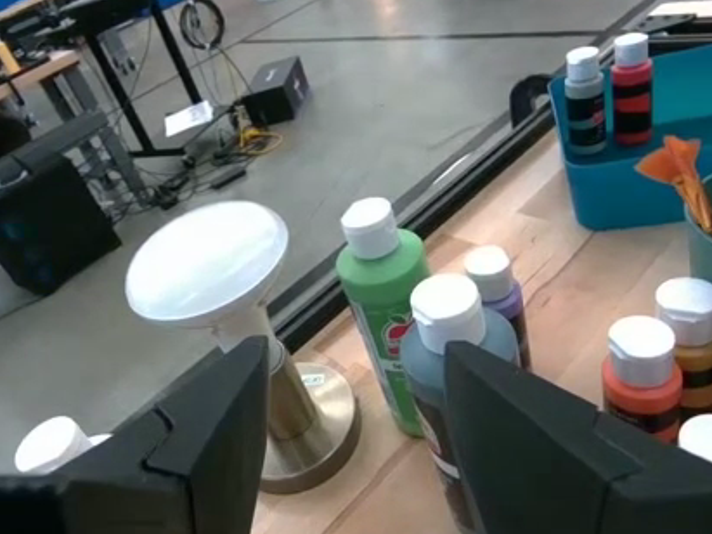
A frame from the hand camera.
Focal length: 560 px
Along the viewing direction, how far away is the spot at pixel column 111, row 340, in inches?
80.3 inches
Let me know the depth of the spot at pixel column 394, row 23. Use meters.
4.122 meters
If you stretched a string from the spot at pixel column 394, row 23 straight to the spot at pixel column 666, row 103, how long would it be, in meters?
3.893 meters
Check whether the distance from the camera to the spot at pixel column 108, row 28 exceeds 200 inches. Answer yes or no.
no
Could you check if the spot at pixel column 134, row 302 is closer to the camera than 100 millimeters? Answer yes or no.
no
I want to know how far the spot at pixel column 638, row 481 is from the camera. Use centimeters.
6.0 centimeters
